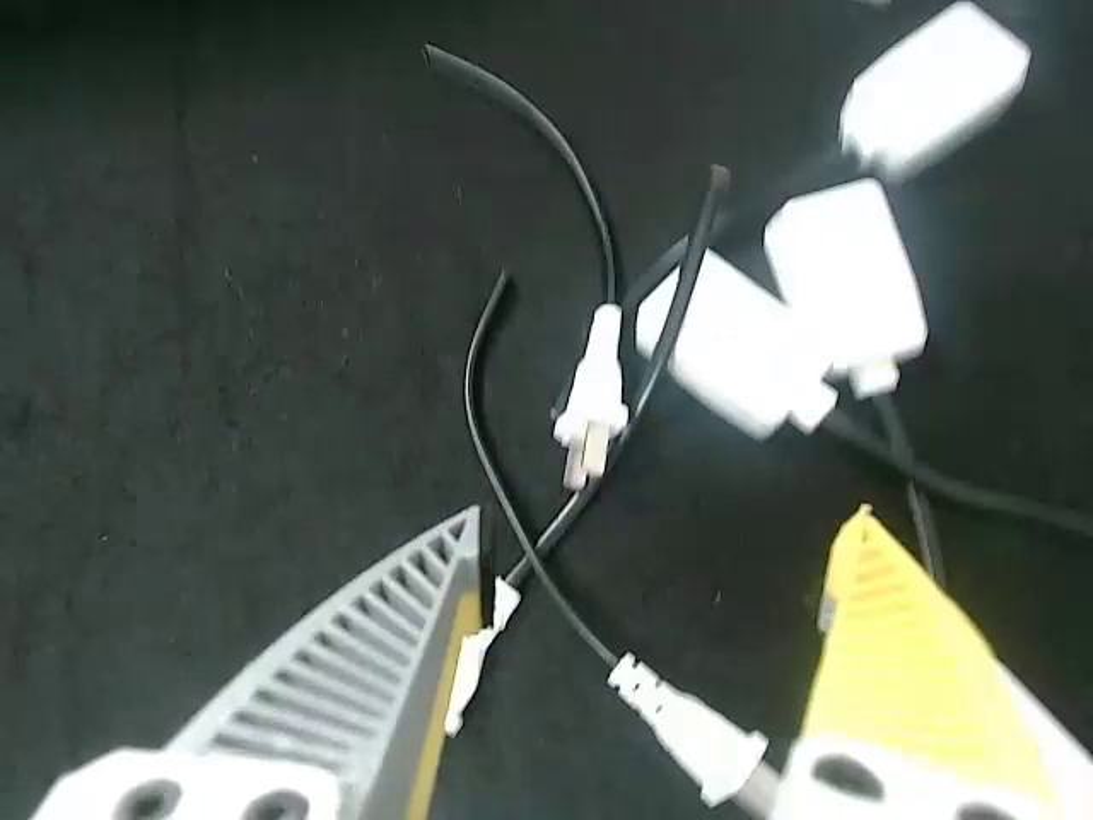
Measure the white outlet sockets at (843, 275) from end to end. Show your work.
True size: about 5.9 cm
Edges: (814, 194), (886, 391)
Size in the image = sqrt((886 - 814)^2 + (391 - 194)^2) = 210 px
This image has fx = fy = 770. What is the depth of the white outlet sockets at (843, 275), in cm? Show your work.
Distance = focal length * true size / size in the image = 770 * 5.9 / 210 = 21.6 cm
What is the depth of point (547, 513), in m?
0.220
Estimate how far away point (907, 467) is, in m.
0.216
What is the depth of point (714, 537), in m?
0.215
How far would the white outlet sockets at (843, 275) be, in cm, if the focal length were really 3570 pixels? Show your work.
Distance = focal length * true size / size in the image = 3570 * 5.9 / 210 = 100.3 cm
